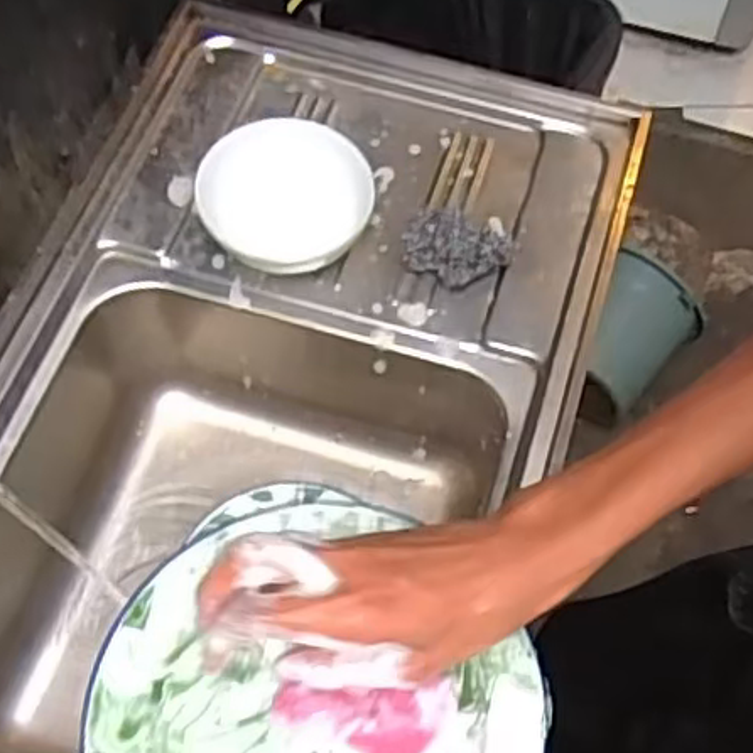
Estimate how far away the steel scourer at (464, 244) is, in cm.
86.4
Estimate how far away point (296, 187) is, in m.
0.815
